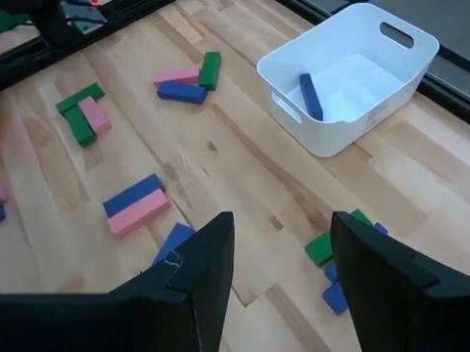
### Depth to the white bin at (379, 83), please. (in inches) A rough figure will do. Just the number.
18

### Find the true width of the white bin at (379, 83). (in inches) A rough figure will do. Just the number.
8

